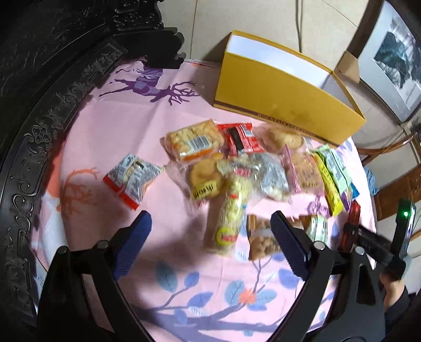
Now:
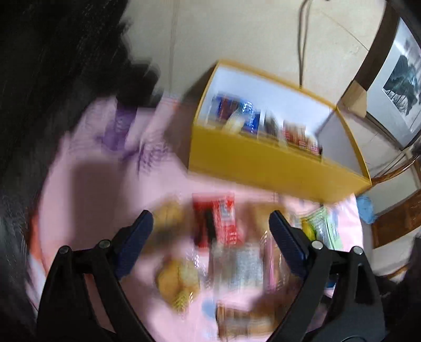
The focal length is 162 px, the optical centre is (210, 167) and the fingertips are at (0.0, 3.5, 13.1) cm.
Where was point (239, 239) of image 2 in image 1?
[262, 149]
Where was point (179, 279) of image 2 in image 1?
[215, 168]
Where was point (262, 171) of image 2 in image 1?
[275, 99]
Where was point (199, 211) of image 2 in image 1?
[225, 130]
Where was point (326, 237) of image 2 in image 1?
[335, 165]
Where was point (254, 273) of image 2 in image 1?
[279, 173]
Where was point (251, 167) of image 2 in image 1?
[267, 94]
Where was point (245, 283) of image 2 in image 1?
[274, 187]
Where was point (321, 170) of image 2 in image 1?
[322, 100]
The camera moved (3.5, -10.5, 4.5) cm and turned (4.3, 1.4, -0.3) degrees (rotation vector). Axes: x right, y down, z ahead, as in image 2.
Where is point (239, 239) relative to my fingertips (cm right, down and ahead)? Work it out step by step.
In image 1: (262, 149)
Lens distortion: too large to triangulate
Depth ≈ 19.8 cm
Right of the camera ≈ 3.9 cm
Down from the camera ≈ 9.5 cm
Offset = (right, down, depth) - fingertips = (3.9, 9.5, 19.8) - (0.0, 3.5, 13.1) = (3.9, 6.0, 6.7) cm
Between the fingers? no
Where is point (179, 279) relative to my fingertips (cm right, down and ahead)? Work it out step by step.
In image 1: (215, 168)
Lens distortion: too large to triangulate
Depth ≈ 15.7 cm
Right of the camera ≈ -3.7 cm
Down from the camera ≈ 13.4 cm
Offset = (right, down, depth) - fingertips = (-3.7, 13.4, 15.7) - (0.0, 3.5, 13.1) = (-3.7, 9.9, 2.6) cm
Between the fingers? no
